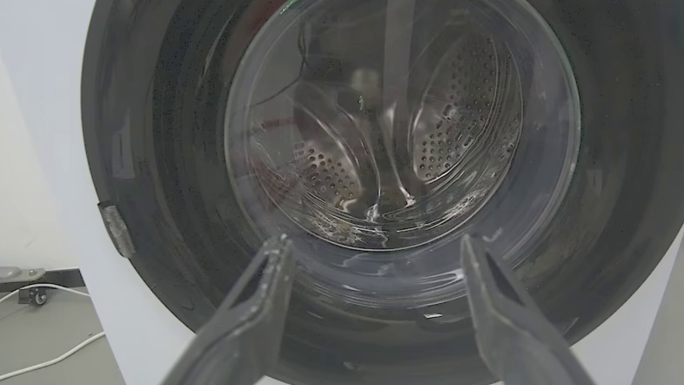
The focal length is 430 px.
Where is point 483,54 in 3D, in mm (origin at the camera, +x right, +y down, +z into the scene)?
(125, -122, 374)

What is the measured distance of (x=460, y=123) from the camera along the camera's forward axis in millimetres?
424

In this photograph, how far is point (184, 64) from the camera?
1.095 feet

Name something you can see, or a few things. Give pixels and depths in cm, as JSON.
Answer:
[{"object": "perforated metal drum", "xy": [391, 147], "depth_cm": 44.3}]

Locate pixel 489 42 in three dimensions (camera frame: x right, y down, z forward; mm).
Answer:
(126, -129, 361)

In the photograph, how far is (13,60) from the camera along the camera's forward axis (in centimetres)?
34.5

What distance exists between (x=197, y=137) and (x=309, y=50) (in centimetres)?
11.9

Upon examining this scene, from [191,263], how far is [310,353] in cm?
14.8

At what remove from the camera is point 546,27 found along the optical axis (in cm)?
32.1

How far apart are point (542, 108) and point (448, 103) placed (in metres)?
0.088

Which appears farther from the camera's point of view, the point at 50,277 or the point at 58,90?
the point at 50,277

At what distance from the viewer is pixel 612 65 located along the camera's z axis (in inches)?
12.54

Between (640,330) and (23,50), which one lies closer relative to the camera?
(23,50)

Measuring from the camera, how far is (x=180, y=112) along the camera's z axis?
1.147ft

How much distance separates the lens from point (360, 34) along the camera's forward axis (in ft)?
1.224

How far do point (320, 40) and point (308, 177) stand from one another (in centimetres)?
14.1

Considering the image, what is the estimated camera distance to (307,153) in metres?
0.444
